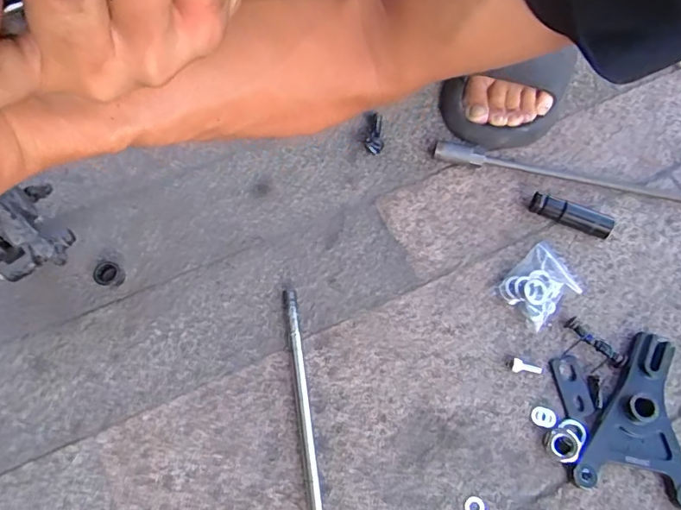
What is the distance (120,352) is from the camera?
42.7 centimetres

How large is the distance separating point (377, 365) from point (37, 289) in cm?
31.0

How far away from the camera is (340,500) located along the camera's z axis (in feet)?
1.267

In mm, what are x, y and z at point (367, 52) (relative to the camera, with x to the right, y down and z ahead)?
(15, -109, 273)

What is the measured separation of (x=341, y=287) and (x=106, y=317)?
8.26 inches

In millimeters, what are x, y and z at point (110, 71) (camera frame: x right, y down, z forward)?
(-82, -65, 182)

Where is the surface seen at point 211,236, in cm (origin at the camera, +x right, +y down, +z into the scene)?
(-12.2, -1.6, 47.2)

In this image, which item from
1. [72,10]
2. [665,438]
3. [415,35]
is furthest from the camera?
[665,438]

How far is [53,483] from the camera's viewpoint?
38.5cm

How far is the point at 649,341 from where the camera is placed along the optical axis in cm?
43.1

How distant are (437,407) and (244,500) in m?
0.175

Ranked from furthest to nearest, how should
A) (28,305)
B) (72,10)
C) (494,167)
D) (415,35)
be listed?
(494,167) > (28,305) > (415,35) > (72,10)

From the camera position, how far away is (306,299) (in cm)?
45.0

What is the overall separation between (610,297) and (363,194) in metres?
0.251

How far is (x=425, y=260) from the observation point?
1.534 ft

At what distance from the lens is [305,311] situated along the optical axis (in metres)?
0.446

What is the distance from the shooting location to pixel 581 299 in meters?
0.451

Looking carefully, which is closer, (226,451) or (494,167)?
(226,451)

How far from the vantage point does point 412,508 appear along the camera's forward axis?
1.261 ft

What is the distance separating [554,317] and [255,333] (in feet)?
0.887

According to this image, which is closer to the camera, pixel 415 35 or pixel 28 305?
pixel 415 35

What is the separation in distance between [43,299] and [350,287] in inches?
10.80

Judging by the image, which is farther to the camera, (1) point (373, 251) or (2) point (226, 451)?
(1) point (373, 251)
